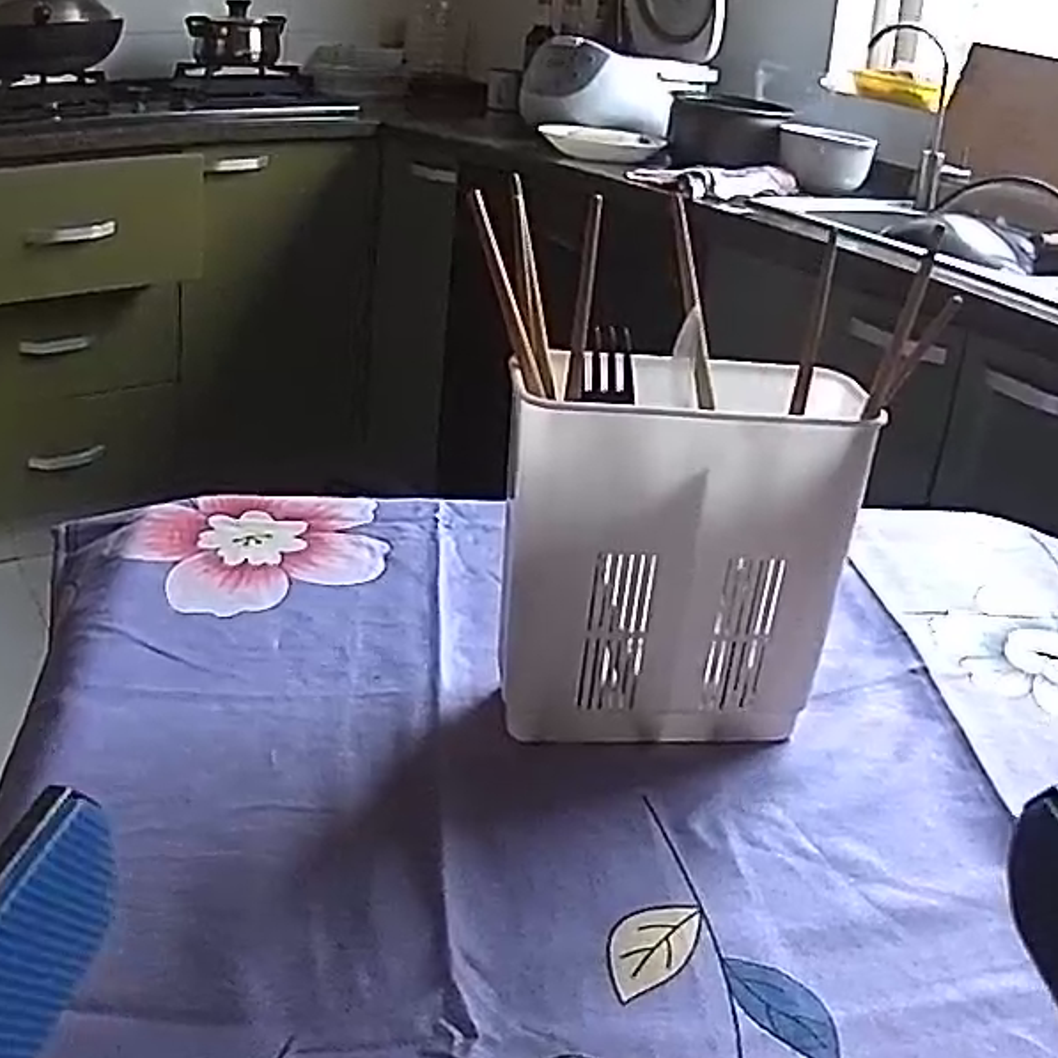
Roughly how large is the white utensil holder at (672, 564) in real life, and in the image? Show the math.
Actual span ~ 13.7 cm
Opposite edges: (506, 545), (844, 561)
Span in the image = sqrt((844 - 506)**2 + (561 - 545)**2) = 338 px
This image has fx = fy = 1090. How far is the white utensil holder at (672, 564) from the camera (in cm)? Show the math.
Depth = focal length * actual span / span in the image = 1090 * 13.7 / 338 = 44.2 cm
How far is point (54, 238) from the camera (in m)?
1.583
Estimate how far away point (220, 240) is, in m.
1.841
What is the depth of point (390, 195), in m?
1.961
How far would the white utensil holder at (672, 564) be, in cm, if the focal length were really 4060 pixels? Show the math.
Depth = focal length * actual span / span in the image = 4060 * 13.7 / 338 = 164.6 cm
